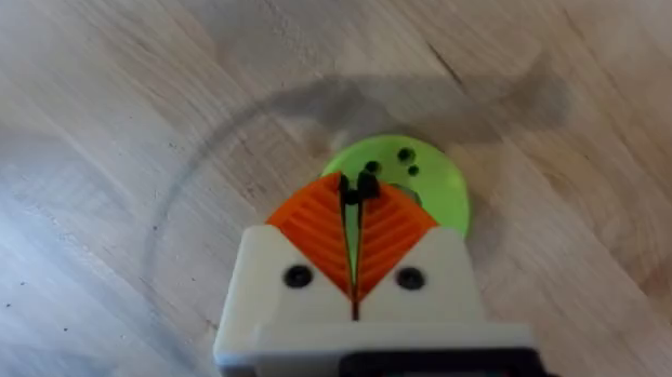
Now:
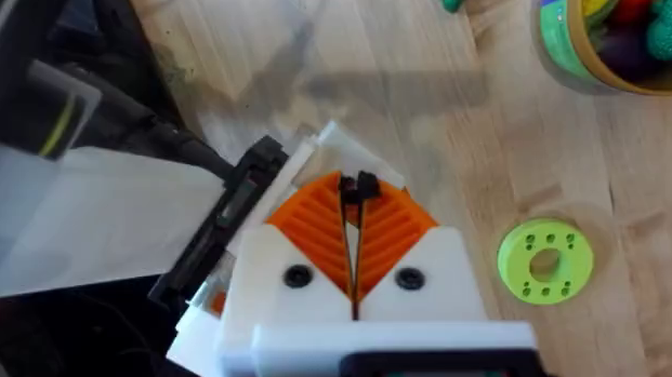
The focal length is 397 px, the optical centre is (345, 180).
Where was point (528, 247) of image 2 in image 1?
hidden
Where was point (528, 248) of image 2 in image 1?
hidden
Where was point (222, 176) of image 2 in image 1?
out of view
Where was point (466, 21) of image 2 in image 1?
out of view
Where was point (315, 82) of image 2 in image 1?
out of view
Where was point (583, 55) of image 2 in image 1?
out of view
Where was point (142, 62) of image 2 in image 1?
out of view
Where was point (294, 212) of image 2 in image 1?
on the gripper
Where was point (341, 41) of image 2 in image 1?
out of view
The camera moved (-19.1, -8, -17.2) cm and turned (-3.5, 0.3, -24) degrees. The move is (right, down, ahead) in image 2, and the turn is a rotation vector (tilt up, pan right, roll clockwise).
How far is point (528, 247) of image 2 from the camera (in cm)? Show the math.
Same point in image 1: hidden, so can't triangulate
Estimated depth ≈ 40.2 cm
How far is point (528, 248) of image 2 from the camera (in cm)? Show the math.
Same point in image 1: hidden, so can't triangulate
Estimated depth ≈ 40.1 cm
